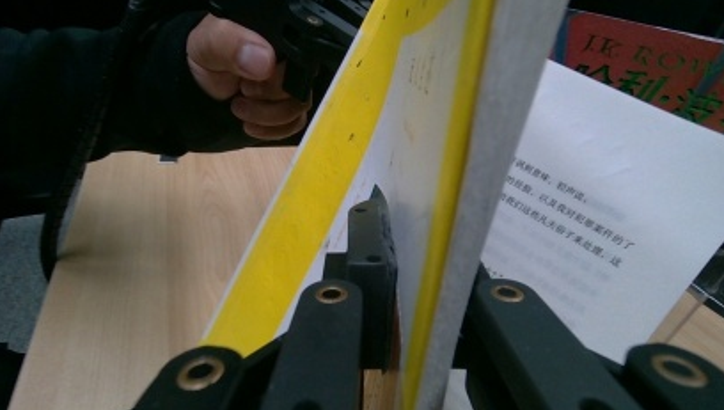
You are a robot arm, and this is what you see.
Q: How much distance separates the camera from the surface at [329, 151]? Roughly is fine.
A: 16cm
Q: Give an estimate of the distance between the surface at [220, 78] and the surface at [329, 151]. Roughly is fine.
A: 9cm
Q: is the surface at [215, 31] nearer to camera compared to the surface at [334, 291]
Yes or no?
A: no
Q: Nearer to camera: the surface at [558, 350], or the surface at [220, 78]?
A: the surface at [558, 350]
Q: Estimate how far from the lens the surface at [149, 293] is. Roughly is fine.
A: 31cm
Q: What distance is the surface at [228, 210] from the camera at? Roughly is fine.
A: 42cm
